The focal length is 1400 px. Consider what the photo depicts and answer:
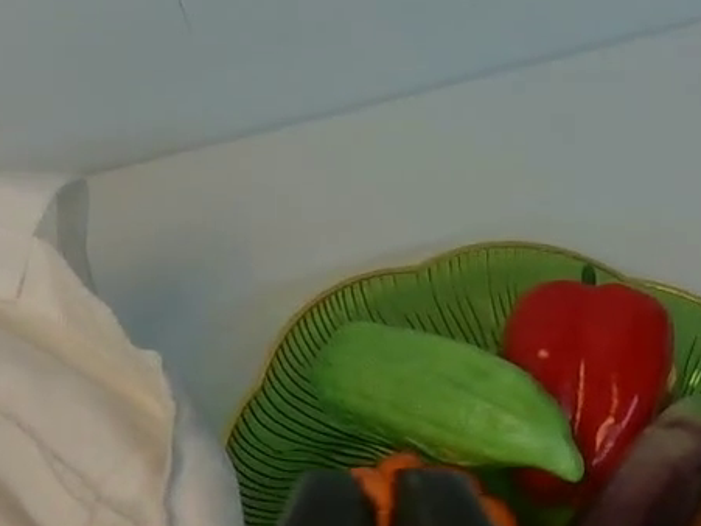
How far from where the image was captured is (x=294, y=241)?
2.158ft

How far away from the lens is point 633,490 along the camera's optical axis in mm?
510

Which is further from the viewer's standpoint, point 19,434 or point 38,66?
point 38,66

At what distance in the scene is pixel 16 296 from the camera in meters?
0.427

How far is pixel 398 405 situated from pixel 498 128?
0.798 ft

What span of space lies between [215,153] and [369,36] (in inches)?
3.79

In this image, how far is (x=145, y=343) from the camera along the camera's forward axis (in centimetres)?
60.8

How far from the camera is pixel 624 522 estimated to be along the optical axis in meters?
0.504

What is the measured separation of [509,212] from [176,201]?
0.161 metres

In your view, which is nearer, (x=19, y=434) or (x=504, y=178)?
(x=19, y=434)

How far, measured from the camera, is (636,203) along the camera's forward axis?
0.699 meters

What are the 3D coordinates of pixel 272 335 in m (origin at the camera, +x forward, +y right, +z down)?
(0.619, -0.034, 0.032)

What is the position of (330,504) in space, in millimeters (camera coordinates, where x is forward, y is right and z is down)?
(107, -2, 18)

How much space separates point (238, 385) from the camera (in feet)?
1.964

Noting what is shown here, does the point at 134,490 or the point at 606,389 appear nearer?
the point at 134,490

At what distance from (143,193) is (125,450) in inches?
10.65

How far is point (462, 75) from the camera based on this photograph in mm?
747

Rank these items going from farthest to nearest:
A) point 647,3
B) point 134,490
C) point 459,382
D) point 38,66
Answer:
point 647,3
point 38,66
point 459,382
point 134,490

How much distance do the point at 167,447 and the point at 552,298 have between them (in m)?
0.212

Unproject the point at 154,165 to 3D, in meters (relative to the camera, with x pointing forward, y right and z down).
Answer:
(0.681, -0.095, -0.047)

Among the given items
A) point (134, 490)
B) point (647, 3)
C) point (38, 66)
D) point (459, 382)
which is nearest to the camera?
point (134, 490)

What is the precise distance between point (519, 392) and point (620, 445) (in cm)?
5.6

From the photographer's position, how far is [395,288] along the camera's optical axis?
605 millimetres
